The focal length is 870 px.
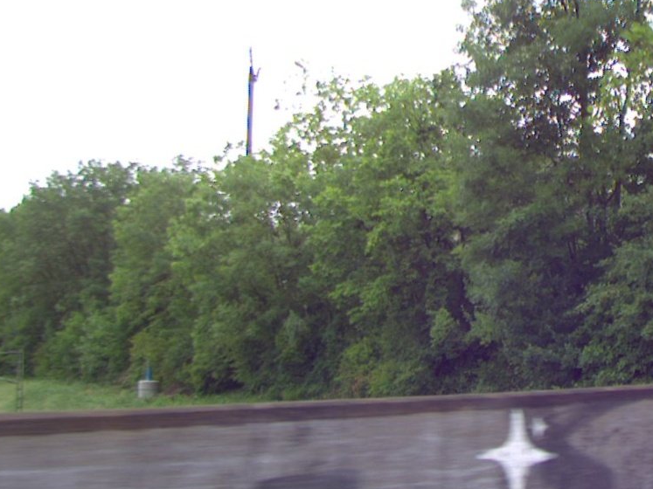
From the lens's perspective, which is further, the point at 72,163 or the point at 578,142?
the point at 72,163

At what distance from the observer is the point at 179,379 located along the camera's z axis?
50.8m

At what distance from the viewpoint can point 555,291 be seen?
805 inches

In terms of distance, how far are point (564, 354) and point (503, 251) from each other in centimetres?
384

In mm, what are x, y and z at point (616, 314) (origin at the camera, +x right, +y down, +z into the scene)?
(6091, 1388, 17598)

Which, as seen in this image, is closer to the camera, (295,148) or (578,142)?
(578,142)

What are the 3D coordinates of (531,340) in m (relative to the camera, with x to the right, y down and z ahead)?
(4.57, 2.07, 19.05)

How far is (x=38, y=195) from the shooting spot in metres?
77.5

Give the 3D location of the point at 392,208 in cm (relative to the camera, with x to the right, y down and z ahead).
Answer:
(195, -104, 2607)

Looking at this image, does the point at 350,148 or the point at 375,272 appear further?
the point at 350,148

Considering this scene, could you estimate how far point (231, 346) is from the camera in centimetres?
4400

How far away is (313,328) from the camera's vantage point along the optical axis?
39.1 metres

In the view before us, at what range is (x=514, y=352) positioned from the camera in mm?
20046

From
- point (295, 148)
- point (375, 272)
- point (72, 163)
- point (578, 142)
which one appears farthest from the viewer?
point (72, 163)

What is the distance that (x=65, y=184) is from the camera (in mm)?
77467

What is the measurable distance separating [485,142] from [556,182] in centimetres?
265

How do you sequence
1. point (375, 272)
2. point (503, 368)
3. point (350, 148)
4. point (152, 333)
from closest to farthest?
point (503, 368) → point (375, 272) → point (350, 148) → point (152, 333)

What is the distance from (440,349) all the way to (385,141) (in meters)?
6.80

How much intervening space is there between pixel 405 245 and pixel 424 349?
3337mm

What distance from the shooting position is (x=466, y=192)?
1948 centimetres

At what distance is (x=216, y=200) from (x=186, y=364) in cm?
1312

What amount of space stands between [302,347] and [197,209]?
8.63m

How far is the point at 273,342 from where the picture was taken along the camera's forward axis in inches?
1644
